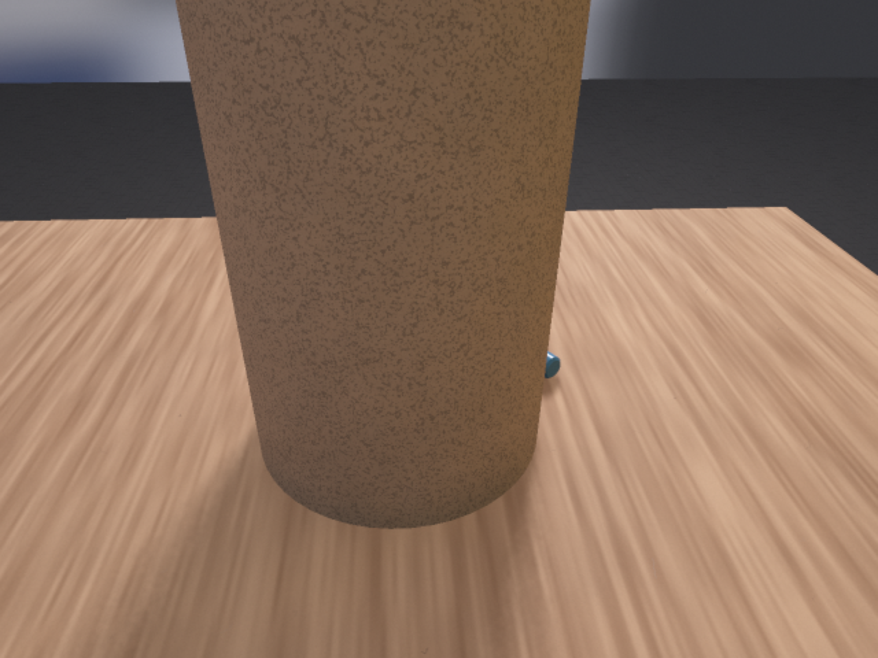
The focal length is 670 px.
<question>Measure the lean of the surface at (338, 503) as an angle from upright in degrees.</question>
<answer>0°</answer>
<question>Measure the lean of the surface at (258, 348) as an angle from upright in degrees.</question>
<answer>1°</answer>
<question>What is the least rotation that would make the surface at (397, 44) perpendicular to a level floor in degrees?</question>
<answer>0°</answer>
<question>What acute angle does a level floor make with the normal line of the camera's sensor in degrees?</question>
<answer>32°</answer>
